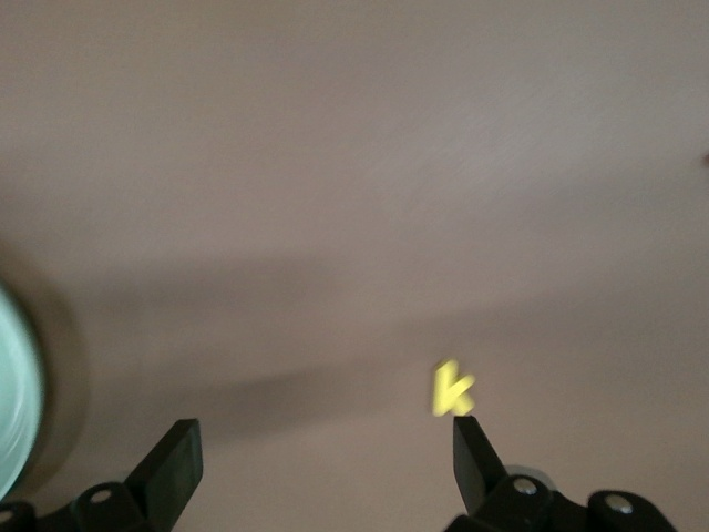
(1) How deep is the green plate at (20,368) relative to the fingertips, in the gripper's pointing direction in cm?
Solution: 9.8
(2) L/R offset to the green plate at (20,368) from the tips in cm? Count right as positive.
Solution: -19.5
